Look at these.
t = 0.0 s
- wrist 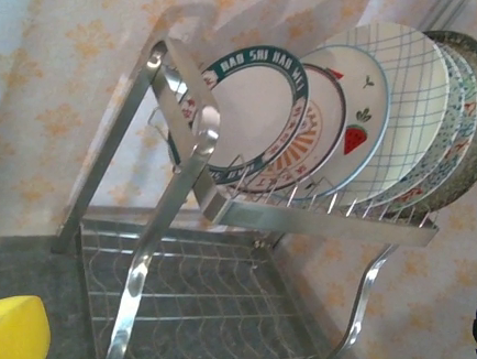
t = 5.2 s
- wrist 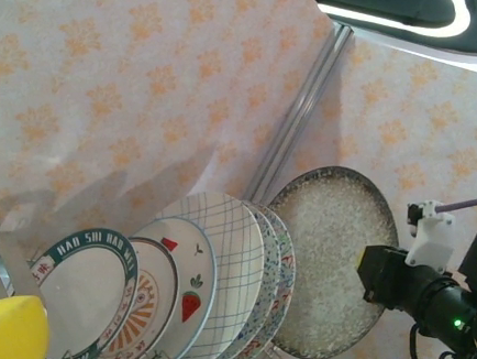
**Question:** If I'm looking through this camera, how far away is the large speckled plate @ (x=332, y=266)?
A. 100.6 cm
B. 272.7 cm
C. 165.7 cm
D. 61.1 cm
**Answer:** D

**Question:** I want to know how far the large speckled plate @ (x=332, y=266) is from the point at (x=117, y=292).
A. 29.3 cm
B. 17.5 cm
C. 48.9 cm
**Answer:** A

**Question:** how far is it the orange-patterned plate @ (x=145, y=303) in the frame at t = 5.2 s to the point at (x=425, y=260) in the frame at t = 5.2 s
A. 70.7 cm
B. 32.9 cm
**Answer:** B

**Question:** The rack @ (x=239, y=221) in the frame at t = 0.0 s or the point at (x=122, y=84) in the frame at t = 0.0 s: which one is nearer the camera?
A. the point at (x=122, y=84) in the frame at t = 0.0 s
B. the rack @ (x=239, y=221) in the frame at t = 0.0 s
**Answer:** B

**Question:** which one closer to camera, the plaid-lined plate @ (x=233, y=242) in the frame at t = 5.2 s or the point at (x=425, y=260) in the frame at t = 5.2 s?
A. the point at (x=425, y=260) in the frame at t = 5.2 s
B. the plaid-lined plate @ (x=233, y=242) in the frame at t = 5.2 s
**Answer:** A

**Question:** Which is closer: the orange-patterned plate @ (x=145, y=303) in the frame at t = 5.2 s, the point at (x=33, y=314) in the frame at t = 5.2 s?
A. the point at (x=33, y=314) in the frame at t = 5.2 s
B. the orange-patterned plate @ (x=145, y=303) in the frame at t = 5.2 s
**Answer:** A

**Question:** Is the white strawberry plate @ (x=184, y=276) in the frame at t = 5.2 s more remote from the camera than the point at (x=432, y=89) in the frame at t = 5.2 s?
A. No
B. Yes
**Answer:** A

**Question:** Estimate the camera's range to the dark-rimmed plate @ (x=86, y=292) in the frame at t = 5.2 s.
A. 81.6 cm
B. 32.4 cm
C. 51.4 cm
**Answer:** C

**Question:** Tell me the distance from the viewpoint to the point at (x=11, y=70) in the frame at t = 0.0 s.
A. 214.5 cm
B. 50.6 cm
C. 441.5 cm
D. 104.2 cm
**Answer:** B

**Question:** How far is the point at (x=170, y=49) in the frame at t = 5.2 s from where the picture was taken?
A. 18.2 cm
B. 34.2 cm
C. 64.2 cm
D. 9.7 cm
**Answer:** C

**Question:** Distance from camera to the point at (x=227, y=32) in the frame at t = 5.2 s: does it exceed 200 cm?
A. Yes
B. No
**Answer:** B

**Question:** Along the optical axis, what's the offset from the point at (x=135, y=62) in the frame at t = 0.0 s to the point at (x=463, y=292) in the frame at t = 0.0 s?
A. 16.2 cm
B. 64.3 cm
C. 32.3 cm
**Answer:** A

